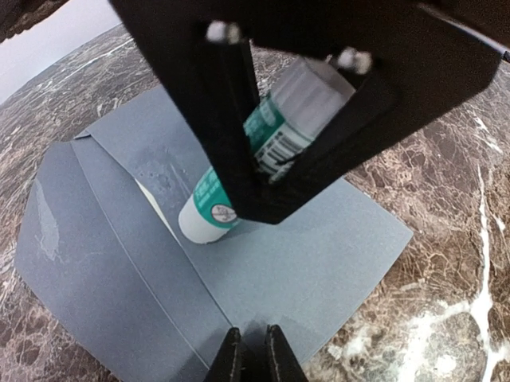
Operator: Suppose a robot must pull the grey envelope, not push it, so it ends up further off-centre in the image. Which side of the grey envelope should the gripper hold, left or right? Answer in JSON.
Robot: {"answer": "left"}
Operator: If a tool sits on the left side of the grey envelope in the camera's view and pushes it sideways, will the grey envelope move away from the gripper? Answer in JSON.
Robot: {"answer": "no"}
